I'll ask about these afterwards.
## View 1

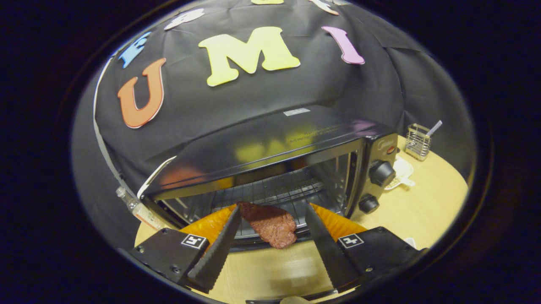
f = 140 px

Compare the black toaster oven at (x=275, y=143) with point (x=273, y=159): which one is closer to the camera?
point (x=273, y=159)
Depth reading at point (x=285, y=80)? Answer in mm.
423 mm
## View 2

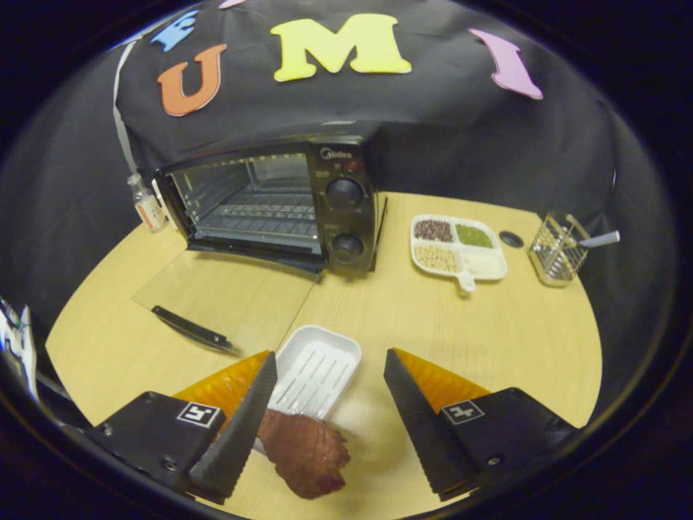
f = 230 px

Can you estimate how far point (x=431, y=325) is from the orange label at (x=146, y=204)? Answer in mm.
667 mm
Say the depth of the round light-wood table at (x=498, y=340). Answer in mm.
219 mm
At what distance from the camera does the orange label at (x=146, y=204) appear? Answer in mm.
401 mm
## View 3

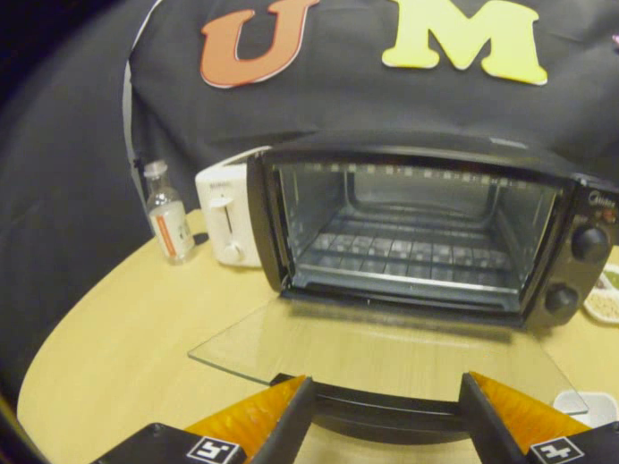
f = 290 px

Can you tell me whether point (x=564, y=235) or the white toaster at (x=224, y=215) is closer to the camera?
point (x=564, y=235)
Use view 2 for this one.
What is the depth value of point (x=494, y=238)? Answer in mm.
347 mm
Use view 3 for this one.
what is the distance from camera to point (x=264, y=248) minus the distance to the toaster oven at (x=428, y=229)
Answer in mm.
-94 mm
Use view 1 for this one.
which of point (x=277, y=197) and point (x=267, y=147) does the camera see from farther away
point (x=277, y=197)
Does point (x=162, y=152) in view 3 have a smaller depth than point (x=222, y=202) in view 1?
no
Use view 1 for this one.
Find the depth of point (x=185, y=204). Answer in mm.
169 mm
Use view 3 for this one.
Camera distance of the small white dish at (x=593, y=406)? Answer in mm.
97 mm
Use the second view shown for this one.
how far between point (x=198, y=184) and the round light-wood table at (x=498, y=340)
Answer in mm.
538 mm
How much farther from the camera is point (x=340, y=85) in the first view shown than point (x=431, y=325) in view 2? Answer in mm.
202 mm
